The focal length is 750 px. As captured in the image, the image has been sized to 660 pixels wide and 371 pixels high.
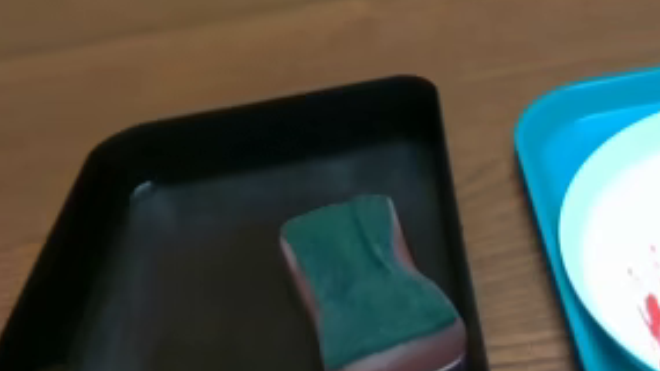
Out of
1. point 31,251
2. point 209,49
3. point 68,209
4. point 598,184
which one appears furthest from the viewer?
point 209,49

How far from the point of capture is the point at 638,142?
1.137ft

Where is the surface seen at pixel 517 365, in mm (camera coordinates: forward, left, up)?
(291, -74, -70)

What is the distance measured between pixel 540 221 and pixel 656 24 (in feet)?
0.737

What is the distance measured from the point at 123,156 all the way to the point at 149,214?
0.034 metres

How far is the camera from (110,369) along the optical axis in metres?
0.347

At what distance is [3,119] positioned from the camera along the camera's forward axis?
0.586 meters

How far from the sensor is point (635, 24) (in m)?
0.479

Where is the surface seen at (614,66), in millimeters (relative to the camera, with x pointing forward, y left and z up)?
(446, -178, 74)

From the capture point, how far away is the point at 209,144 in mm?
431

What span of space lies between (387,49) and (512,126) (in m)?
0.146

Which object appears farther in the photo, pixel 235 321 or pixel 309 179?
pixel 309 179

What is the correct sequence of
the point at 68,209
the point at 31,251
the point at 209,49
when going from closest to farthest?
the point at 68,209, the point at 31,251, the point at 209,49

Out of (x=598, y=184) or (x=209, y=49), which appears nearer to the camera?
(x=598, y=184)

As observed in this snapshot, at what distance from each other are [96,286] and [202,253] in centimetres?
5.1

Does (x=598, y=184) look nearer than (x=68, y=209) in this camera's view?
Yes

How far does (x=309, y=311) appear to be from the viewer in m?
0.315

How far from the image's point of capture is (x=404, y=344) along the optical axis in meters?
0.282

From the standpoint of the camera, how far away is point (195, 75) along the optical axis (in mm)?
572

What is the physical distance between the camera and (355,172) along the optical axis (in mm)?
415

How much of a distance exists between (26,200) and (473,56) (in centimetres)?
29.0

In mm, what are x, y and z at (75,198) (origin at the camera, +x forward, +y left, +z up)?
(395, 122, -5)

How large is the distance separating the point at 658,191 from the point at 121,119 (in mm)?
364
